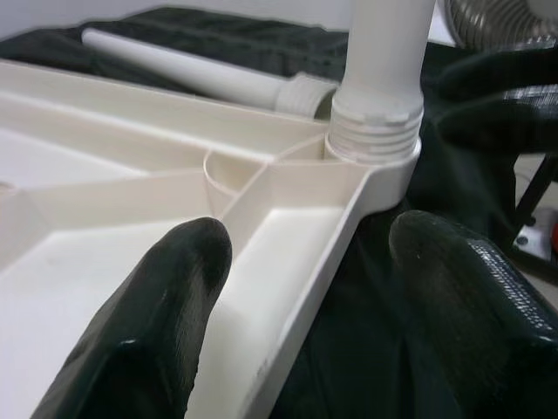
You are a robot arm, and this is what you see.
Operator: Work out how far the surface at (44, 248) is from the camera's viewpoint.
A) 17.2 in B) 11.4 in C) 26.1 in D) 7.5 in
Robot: D)
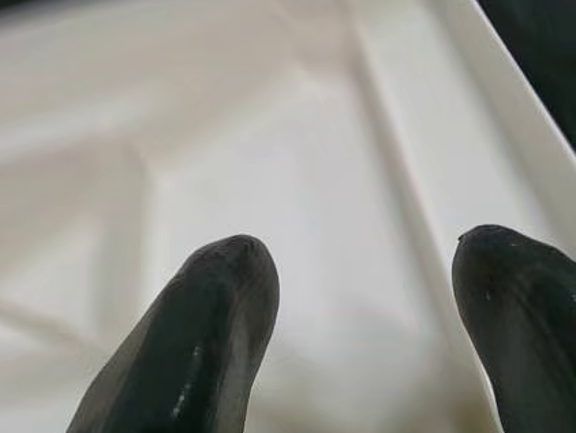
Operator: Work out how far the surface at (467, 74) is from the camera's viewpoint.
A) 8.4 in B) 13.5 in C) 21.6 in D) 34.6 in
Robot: A)
